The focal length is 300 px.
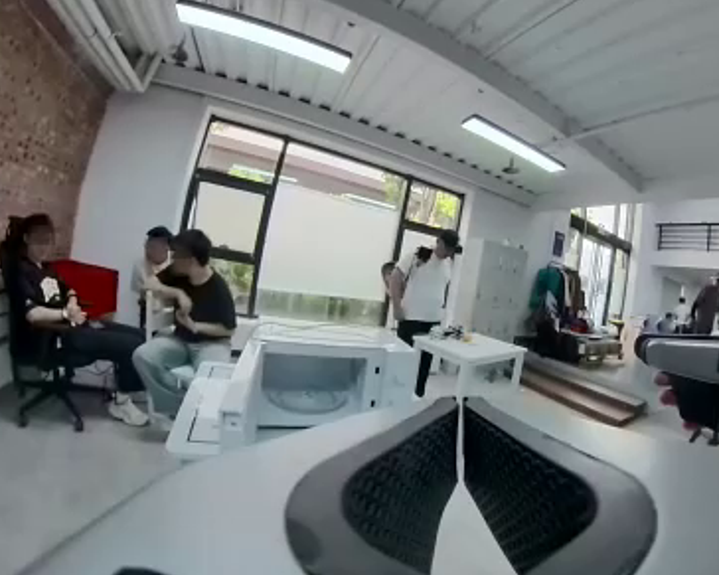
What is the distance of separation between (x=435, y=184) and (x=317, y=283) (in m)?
2.20

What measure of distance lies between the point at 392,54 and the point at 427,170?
6.693 ft

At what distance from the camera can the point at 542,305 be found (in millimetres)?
4310

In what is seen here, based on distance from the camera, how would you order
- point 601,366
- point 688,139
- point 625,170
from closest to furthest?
point 688,139, point 625,170, point 601,366

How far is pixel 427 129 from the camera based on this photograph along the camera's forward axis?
3119mm

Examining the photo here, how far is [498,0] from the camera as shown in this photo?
113.9 cm

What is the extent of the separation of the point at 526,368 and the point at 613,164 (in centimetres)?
300.2

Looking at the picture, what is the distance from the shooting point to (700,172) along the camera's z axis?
1711 mm

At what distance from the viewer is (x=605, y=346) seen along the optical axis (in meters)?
3.65

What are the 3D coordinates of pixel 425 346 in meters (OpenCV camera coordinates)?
(0.478, 0.453, 2.206)

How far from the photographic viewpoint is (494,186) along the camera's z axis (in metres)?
4.01

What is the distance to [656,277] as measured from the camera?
425.8cm

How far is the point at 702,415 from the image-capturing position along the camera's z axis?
5.83 inches

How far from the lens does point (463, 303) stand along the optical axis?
3.98 metres

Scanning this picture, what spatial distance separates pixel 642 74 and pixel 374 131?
2.96 meters

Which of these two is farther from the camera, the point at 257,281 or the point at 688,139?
the point at 257,281

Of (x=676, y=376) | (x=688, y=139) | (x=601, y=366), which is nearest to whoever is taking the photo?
(x=676, y=376)

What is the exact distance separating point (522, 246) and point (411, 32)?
348.8 centimetres

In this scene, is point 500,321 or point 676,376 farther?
point 500,321

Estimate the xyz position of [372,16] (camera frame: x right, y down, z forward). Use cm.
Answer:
(-4.4, -163.9, 144.3)

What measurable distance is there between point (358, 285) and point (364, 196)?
1204 mm

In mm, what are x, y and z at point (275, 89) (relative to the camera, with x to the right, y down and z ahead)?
(-1057, -2127, 3022)

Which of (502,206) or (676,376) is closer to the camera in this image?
(676,376)
